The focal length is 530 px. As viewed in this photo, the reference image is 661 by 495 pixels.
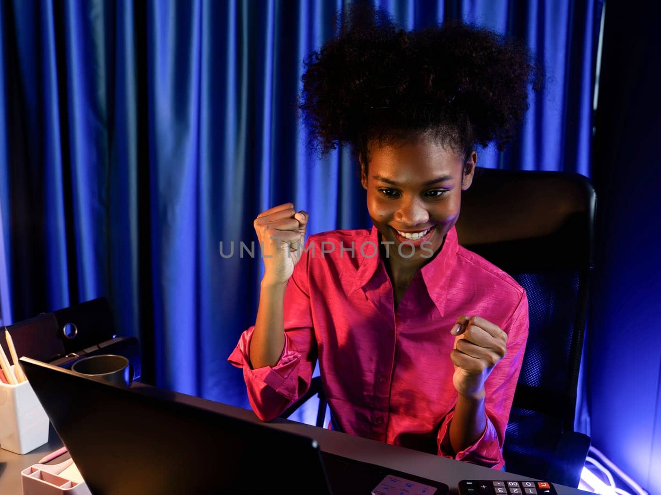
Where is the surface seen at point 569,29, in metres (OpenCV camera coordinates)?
(0.86, -0.78, 1.90)

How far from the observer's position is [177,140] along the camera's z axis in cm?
168

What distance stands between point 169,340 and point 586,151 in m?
1.66

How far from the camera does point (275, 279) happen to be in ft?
3.24

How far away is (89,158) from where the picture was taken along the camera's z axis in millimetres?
1624

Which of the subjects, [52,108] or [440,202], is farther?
[52,108]

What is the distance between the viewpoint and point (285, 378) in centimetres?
101

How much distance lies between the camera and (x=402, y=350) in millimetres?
1062

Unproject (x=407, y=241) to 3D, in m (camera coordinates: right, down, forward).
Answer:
(0.15, -0.01, 0.99)

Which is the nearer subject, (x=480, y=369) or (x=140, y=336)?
(x=480, y=369)

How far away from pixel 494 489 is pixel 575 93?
1698 mm

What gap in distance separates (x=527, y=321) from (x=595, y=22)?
142 centimetres

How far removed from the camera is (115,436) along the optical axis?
53 cm

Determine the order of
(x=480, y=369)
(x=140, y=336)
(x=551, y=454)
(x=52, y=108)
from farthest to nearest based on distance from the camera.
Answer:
(x=140, y=336), (x=52, y=108), (x=551, y=454), (x=480, y=369)

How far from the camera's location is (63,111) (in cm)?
160

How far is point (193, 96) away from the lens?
1.66 m

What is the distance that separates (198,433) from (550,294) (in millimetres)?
929

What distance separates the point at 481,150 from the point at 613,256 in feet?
2.12

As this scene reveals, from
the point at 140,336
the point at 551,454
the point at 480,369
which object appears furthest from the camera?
the point at 140,336

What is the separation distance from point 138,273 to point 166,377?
37 cm

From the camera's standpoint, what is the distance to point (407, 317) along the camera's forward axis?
106 centimetres

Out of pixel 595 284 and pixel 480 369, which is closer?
pixel 480 369

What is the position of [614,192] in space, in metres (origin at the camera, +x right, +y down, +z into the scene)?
(1.03, -0.20, 1.92)
